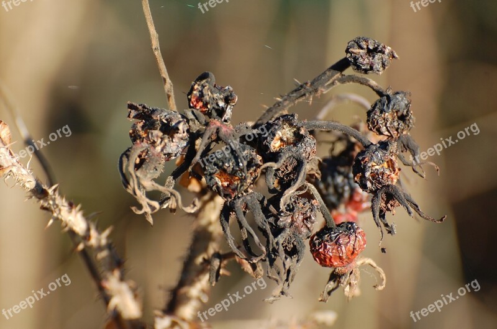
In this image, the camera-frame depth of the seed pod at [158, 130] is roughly 19.4 centimeters.
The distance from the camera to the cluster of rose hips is 20.1 centimeters.
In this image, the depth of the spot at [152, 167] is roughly 19.3 centimeters.
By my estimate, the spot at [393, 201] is 20.6 centimeters from the camera.
